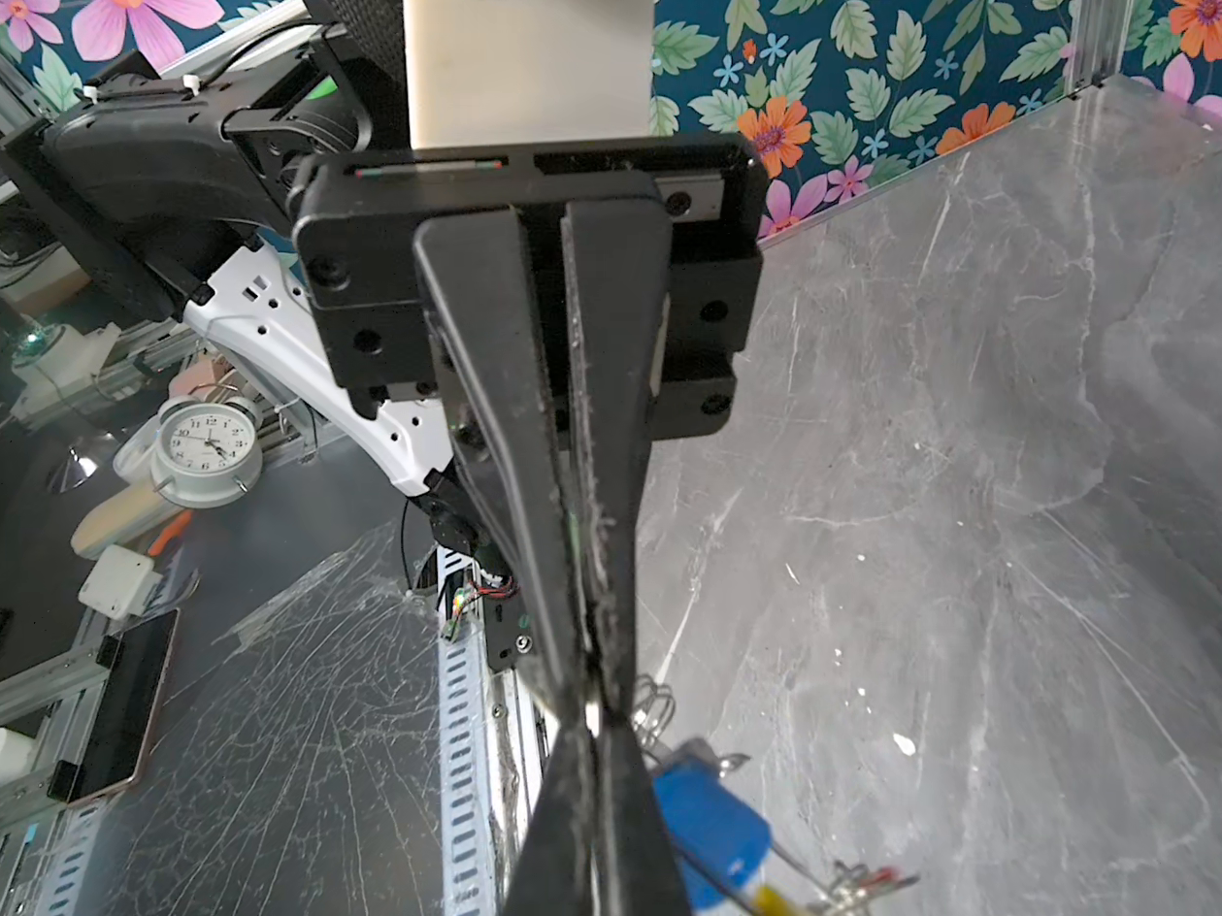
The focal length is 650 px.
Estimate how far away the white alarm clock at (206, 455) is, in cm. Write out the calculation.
Physical size ≈ 11.6 cm
Opposite edges: (206, 403), (206, 507)
Apparent size = 507 - 403 = 104 px
Distance = focal length * physical size / apparent size = 650 * 11.6 / 104 = 72.5 cm
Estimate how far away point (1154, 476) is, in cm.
45.0
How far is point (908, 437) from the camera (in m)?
0.535
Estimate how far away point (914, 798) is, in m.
0.387
